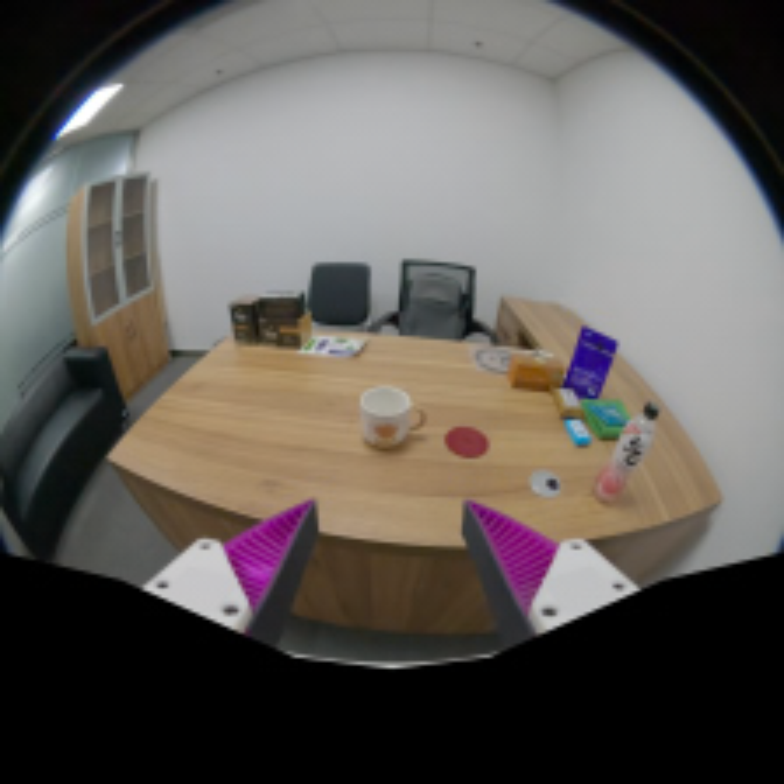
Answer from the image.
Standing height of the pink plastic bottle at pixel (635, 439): 20 centimeters.
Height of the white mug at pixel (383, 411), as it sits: 9 centimeters.
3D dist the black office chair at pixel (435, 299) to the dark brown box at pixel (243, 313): 97 centimeters.
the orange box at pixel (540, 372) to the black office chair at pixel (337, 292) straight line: 138 centimeters.
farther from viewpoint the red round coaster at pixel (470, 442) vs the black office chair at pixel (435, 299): The black office chair.
